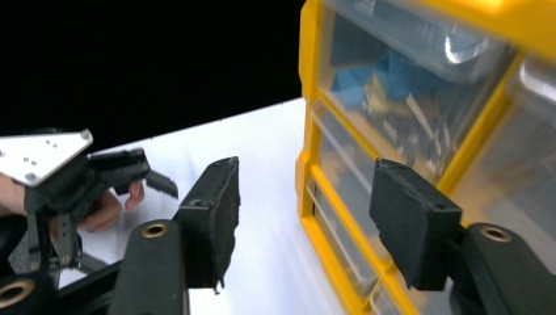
**what is distance of the spot at (x=265, y=230) to the camera
a. 0.265 m b. 0.379 m**
b

**what is distance of the spot at (x=240, y=231) to the camera
a. 0.230 m b. 0.378 m**
b

**what is distance of the spot at (x=202, y=138) to the camera
a. 0.861 m b. 0.497 m**
b

**what is distance of the spot at (x=222, y=100) to the camera
a. 1.279 m b. 0.626 m c. 0.307 m d. 2.611 m**
a

**what is distance of the spot at (x=519, y=202) to the camera
a. 0.112 m b. 0.243 m**
a

**what is distance of the spot at (x=186, y=154) to the camera
a. 0.317 m b. 0.472 m**
b

**From where this photo was taken, how far away is the spot at (x=139, y=72)?
a. 1.039 m b. 1.959 m**
a

